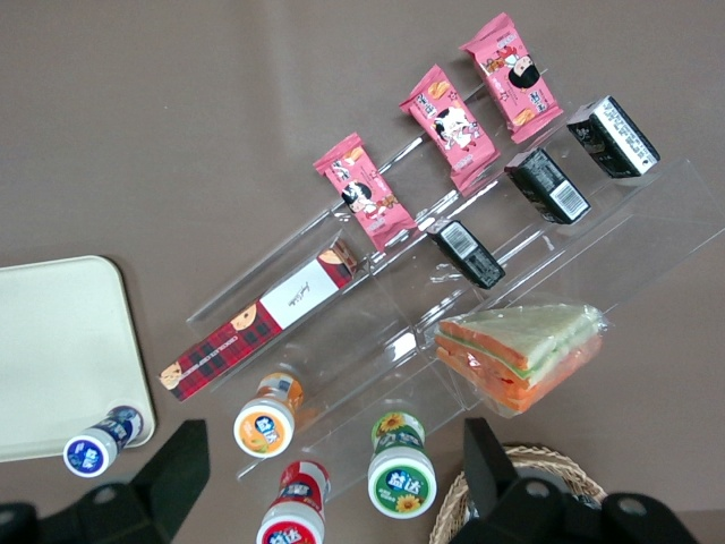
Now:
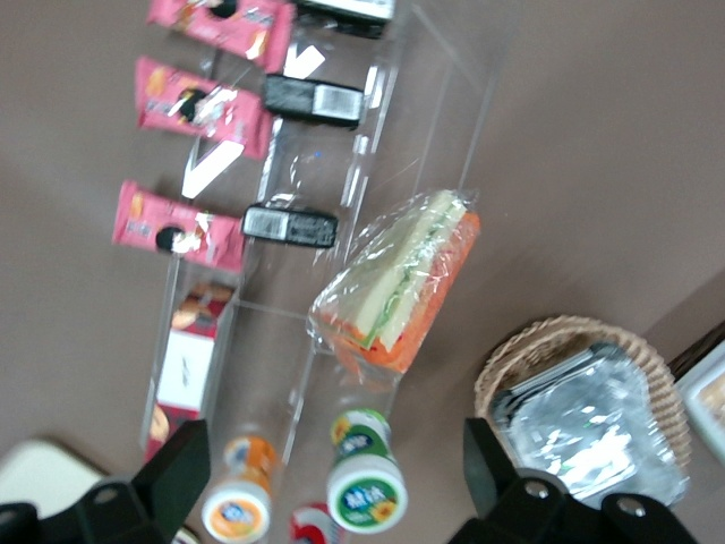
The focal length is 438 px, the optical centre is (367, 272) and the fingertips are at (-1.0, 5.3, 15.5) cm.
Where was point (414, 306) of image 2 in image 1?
[550, 372]
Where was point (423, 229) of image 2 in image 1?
[578, 324]
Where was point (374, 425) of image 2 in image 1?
[420, 435]
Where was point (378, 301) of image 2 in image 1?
[541, 352]
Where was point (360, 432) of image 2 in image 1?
[411, 433]
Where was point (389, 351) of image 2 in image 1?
[524, 391]
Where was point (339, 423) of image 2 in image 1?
[394, 416]
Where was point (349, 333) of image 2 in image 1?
[513, 360]
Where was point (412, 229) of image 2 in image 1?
[574, 319]
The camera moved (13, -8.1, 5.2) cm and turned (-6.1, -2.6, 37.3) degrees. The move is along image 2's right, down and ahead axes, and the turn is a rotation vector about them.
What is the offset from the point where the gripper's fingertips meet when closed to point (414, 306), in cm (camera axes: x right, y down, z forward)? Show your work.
Same point in image 1: (550, 372)
Lens distortion: small
With the camera's turn undone = (550, 372) rotated by (6.1, 2.6, -37.3) degrees = (581, 190)
Disparity in x = 581 - 414 = 167 px
Pixels from centre = 581 - 367 = 214 px
Depth = (focal length * move right - pixels from centre * move ahead) / disparity = (438 * 13 - 214 * 5.2) / 167 = (5694 - 1112.8) / 167 = 4581.2 / 167 = 27.4 cm
Right of the camera = (x - centre x) * depth / focal length = (414 - 367) * 27.4 / 438 = 2.9 cm
Down from the camera = (y - centre y) * depth / focal length = (306 - 272) * 27.4 / 438 = 2.1 cm
Offset = (right, down, depth) - fingertips = (2.9, 2.1, 27.4) - (-1.0, 5.3, 15.5) = (3.9, -3.2, 11.9) cm
Would the fingertips close on that exact spot? no
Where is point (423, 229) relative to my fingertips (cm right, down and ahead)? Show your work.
Same point in image 1: (578, 324)
Lens distortion: small
With the camera's turn undone = (578, 324) rotated by (6.1, 2.6, -37.3) degrees = (577, 132)
Disparity in x = 577 - 423 = 154 px
Pixels from centre = 577 - 367 = 210 px
Depth = (focal length * move right - pixels from centre * move ahead) / disparity = (438 * 13 - 210 * 5.2) / 154 = (5694 - 1092) / 154 = 4602 / 154 = 29.9 cm
Right of the camera = (x - centre x) * depth / focal length = (423 - 367) * 29.9 / 438 = 3.8 cm
Down from the camera = (y - centre y) * depth / focal length = (229 - 272) * 29.9 / 438 = -2.9 cm
Offset = (right, down, depth) - fingertips = (3.8, -2.9, 29.9) - (-1.0, 5.3, 15.5) = (4.8, -8.2, 14.4) cm
Would the fingertips close on that exact spot? no
